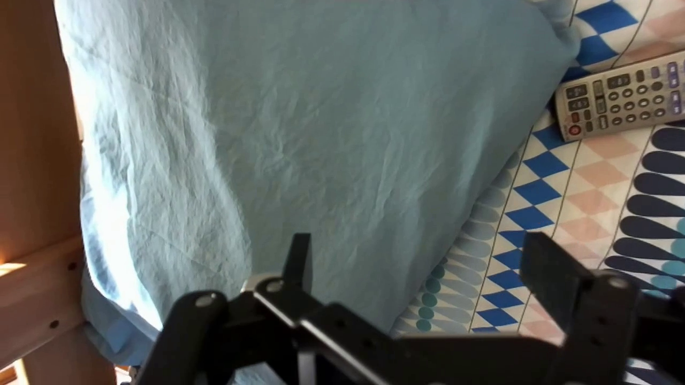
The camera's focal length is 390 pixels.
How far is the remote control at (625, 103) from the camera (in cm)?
28.9
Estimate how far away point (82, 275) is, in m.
0.579
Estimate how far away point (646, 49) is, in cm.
27.5
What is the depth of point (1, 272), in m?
0.504
